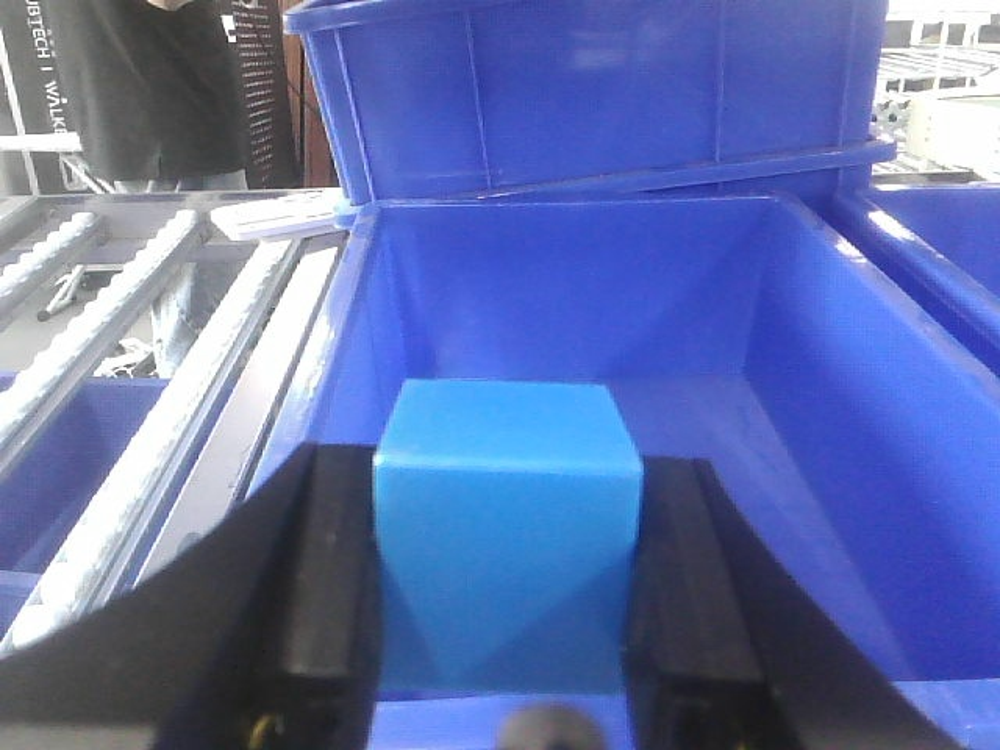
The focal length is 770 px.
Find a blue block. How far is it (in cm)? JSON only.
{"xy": [510, 516], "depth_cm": 9.8}
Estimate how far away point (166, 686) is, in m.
0.062
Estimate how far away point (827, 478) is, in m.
0.530
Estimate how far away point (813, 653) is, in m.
0.075
